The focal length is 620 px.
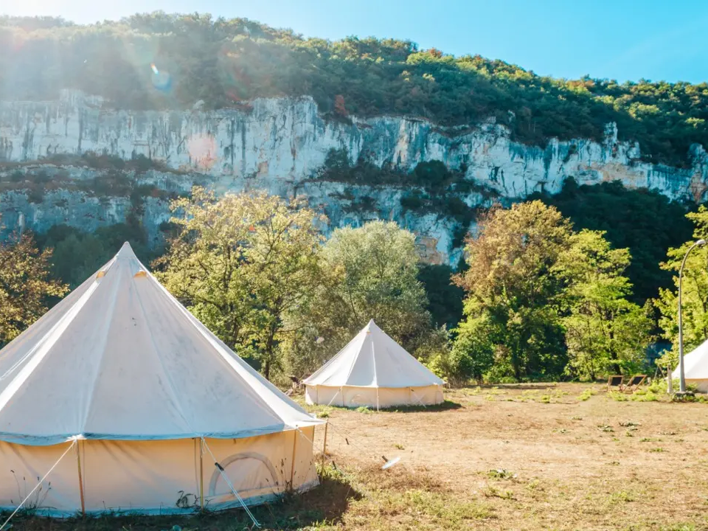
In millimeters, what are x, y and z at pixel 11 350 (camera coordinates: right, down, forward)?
(-4434, 1103, 7769)

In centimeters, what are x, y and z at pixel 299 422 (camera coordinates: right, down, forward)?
(-69, 195, 771)

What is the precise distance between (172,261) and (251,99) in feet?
190

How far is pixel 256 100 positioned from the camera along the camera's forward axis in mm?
78109

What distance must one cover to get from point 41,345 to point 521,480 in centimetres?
663

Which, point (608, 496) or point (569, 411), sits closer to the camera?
point (608, 496)

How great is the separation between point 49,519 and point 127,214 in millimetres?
64813

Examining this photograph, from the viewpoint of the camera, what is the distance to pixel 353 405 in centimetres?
1854

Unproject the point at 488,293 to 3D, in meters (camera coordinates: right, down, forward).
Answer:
(7.36, 1.52, 34.64)

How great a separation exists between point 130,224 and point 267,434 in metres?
63.2

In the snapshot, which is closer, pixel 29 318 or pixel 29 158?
pixel 29 318

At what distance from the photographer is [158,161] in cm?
7595

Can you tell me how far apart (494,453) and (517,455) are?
380mm

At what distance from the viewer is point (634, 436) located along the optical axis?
1324cm

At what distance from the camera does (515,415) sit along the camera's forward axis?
16.9 metres

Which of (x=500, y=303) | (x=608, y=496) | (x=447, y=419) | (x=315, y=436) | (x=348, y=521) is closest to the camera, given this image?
(x=348, y=521)

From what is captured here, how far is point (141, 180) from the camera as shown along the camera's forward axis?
71409 mm

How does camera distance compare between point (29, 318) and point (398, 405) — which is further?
point (29, 318)

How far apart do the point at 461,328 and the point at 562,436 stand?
21971mm

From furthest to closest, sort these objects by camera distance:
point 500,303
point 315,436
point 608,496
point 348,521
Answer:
point 500,303 > point 315,436 > point 608,496 > point 348,521

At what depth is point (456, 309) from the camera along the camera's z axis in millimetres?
50794

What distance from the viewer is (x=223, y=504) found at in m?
6.88

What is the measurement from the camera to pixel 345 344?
31647 millimetres
